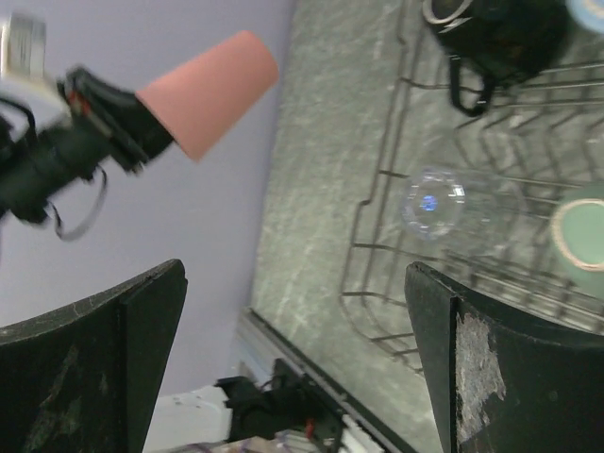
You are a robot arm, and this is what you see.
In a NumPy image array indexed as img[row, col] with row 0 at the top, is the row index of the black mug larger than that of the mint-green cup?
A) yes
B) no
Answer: B
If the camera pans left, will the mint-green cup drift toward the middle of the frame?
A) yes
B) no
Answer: B
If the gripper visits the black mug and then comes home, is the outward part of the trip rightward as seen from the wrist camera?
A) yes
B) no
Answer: A
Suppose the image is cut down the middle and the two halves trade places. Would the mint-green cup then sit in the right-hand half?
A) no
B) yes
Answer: A
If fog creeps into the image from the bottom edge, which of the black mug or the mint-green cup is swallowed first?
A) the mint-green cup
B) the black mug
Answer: A
